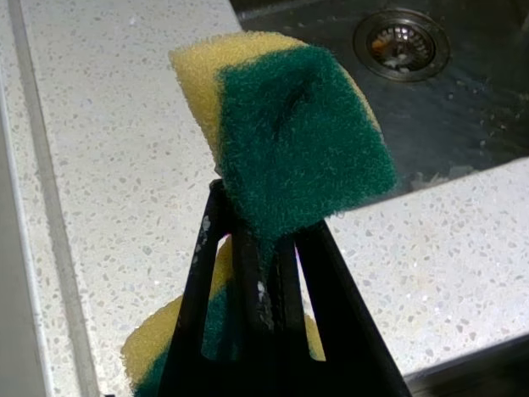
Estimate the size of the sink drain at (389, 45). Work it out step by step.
True size ≈ 12.1 cm
Edges: (353, 45), (448, 45)
Size in pixels = 448 - 353 = 95 px
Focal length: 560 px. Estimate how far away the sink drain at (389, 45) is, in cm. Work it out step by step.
Depth = focal length · true size / size in pixels = 560 · 12.1 / 95 = 71.3 cm
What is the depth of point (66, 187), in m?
0.36
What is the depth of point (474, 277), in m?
0.31
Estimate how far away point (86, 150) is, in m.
0.37
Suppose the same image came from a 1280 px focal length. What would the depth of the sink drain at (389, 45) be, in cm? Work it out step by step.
Depth = focal length · true size / size in pixels = 1280 · 12.1 / 95 = 163.0 cm
